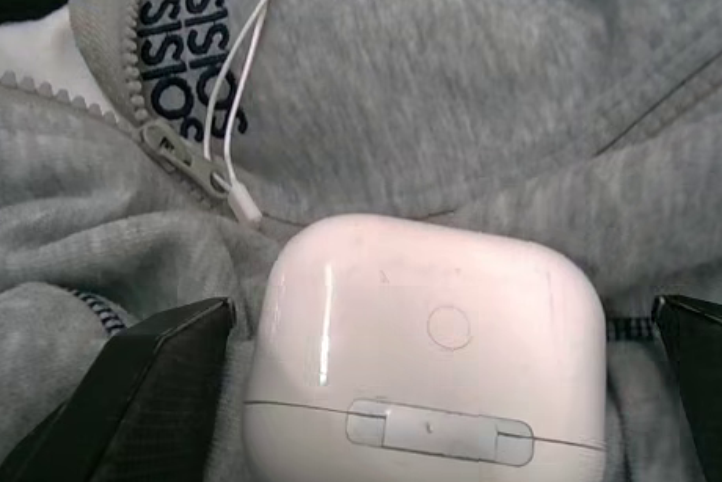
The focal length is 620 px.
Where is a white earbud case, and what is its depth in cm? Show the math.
Pixel: (426, 393)
Edges: (255, 357), (603, 407)
Apparent size = sqrt((603 - 255)**2 + (407 - 357)**2) = 352 px
True size ~ 4.9 cm
Depth = focal length * true size / apparent size = 620 * 4.9 / 352 = 8.6 cm
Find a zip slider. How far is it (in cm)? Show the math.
Pixel: (160, 138)
Edges: (143, 124), (225, 197)
Apparent size = sqrt((225 - 143)**2 + (197 - 124)**2) = 110 px
True size ~ 2.3 cm
Depth = focal length * true size / apparent size = 620 * 2.3 / 110 = 13.0 cm
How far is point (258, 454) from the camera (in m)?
0.082
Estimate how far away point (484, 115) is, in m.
0.123
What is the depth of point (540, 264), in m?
0.092
